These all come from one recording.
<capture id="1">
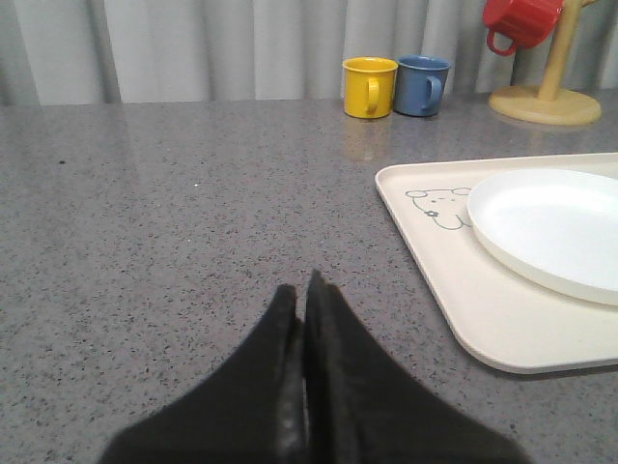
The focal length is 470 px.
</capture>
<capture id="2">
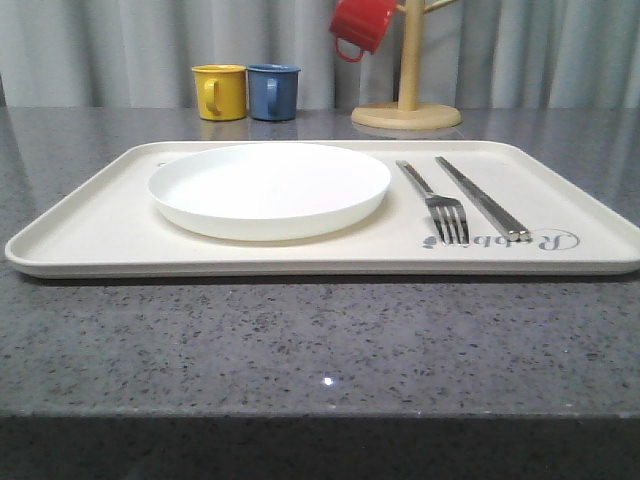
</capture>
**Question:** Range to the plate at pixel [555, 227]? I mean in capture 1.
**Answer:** Approximately 0.418 m.

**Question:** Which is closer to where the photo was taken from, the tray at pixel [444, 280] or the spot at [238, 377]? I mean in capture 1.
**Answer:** The spot at [238, 377].

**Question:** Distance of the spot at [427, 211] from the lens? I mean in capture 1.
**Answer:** Approximately 0.444 m.

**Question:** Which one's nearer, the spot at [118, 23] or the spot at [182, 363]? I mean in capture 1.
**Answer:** The spot at [182, 363].

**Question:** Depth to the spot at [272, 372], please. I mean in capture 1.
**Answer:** Approximately 0.078 m.

